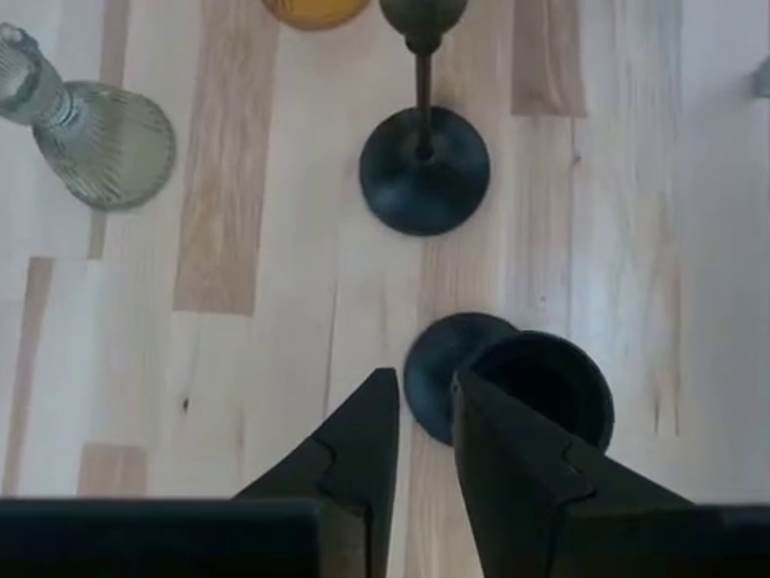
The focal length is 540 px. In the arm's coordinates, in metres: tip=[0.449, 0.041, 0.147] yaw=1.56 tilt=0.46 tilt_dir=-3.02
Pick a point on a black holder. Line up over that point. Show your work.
Black holder: pixel (458, 341)
Where the gripper would land: (419, 370)
Gap right in the picture ≈ 0.018 m
Gap up in the picture ≈ 0.014 m
Picture right, in the arm's axes = (cos(yaw), sin(yaw)) = (cos(1.56), sin(1.56)) = (0.011, 1.000)
Picture up, in the arm's axes = (-sin(yaw), cos(yaw)) = (-1.000, 0.011)
Move = gap right × picture right + gap up × picture up = 0.018 × (0.011, 1.000) + 0.014 × (-1.000, 0.011) = (-0.014, 0.018) m
Goal = tip + move = (0.449, 0.041) + (-0.014, 0.018) = (0.435, 0.059) m
Length of the move = √((-0.014)² + 0.018²) = 0.023 m
Lined up already (within 0.02 m)? 0.023 ≥ 0.02, so no
